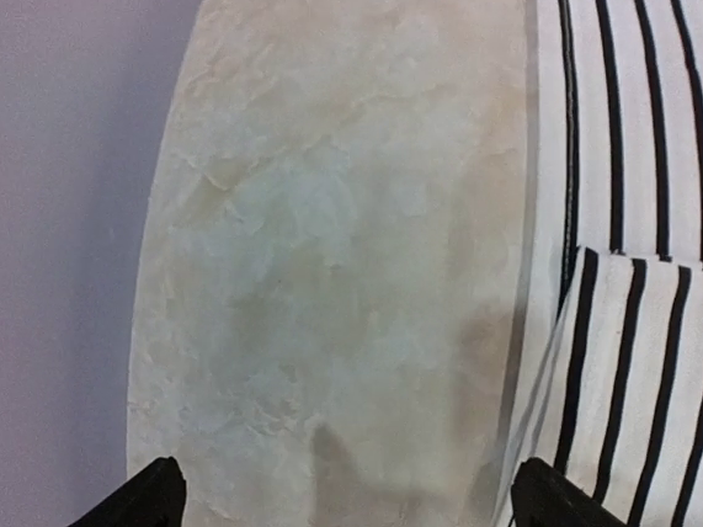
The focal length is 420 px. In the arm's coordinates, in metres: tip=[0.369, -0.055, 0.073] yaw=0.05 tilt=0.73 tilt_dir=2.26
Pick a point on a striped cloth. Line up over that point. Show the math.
Striped cloth: pixel (651, 291)
Where the gripper would land: (438, 424)
Gap right in the picture ≈ 0.085 m
Gap up in the picture ≈ 0.049 m
Picture right, in the arm's axes = (cos(yaw), sin(yaw)) = (cos(0.05), sin(0.05)) = (0.999, 0.050)
Picture up, in the arm's axes = (-sin(yaw), cos(yaw)) = (-0.050, 0.999)
Move = gap right * picture right + gap up * picture up = 0.085 * (0.999, 0.050) + 0.049 * (-0.050, 0.999) = (0.082, 0.053) m
New position = tip + move = (0.369, -0.055) + (0.082, 0.053) = (0.451, -0.002) m
Length of the move = sqrt(0.082^2 + 0.053^2) = 0.098 m
Lined up to begin with (within 0.02 m)? 0.098 >= 0.02, so no
